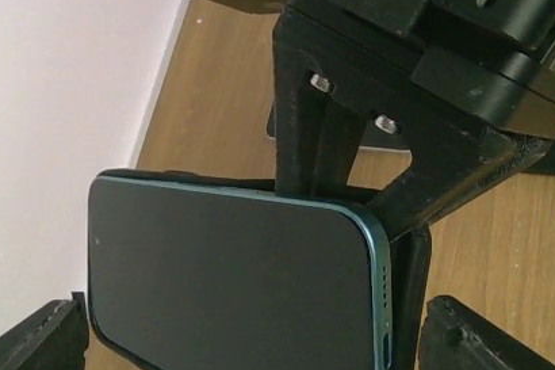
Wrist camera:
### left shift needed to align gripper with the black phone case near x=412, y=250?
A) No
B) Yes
A

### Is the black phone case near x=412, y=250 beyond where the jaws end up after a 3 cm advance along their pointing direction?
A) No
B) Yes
B

